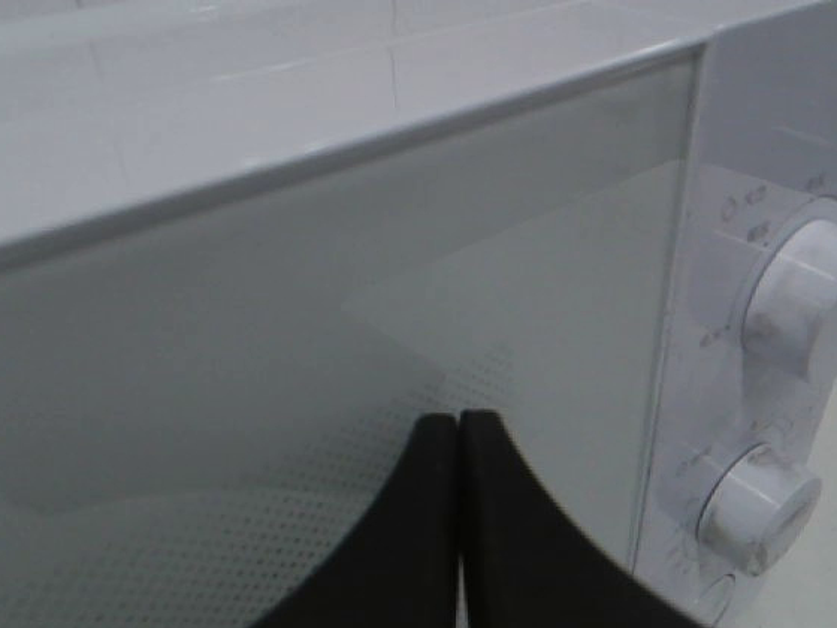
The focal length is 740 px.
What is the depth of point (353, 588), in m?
0.072
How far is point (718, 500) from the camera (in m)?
0.218
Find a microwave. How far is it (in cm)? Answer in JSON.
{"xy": [289, 231], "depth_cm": 9.5}
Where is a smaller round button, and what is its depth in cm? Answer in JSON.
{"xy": [757, 512], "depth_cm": 21.2}
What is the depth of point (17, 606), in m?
0.092
